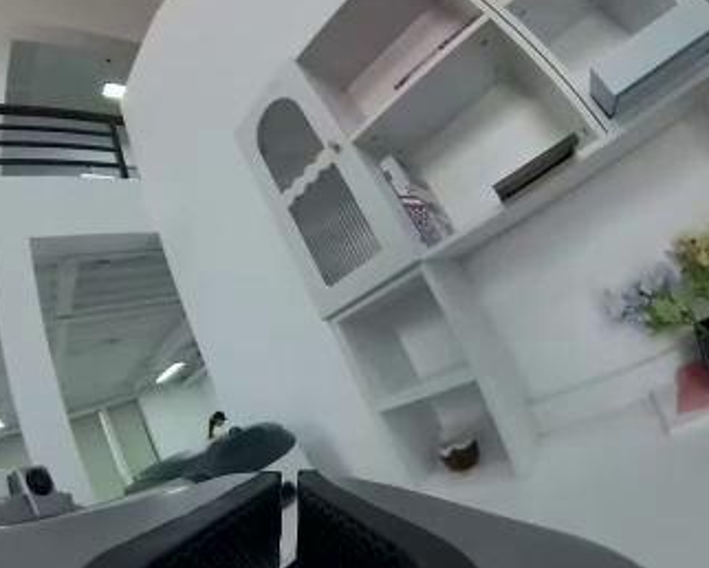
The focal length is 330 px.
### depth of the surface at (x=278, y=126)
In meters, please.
Depth: 0.865 m.

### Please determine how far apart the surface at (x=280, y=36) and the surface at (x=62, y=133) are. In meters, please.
I'd say 2.060 m.

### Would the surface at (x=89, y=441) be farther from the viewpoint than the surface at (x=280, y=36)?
yes

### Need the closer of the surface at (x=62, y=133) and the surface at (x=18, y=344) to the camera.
The surface at (x=18, y=344) is the nearer one.

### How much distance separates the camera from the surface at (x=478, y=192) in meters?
It's about 0.844 m away.

